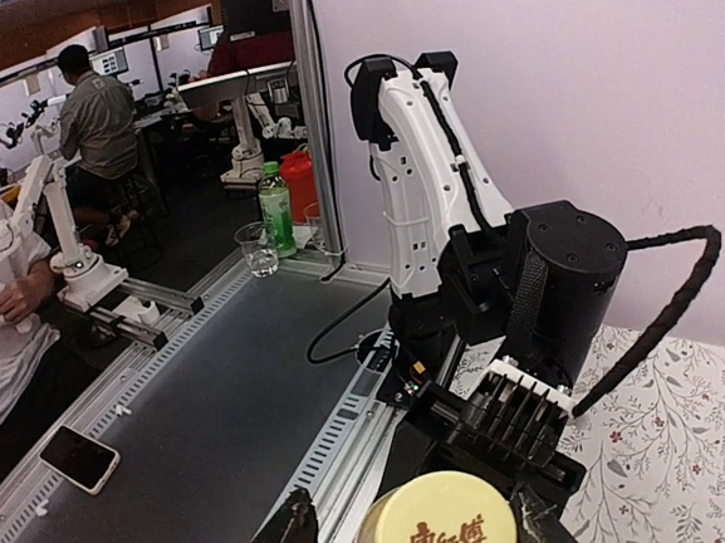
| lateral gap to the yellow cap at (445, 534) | right by 0.8 centimetres |
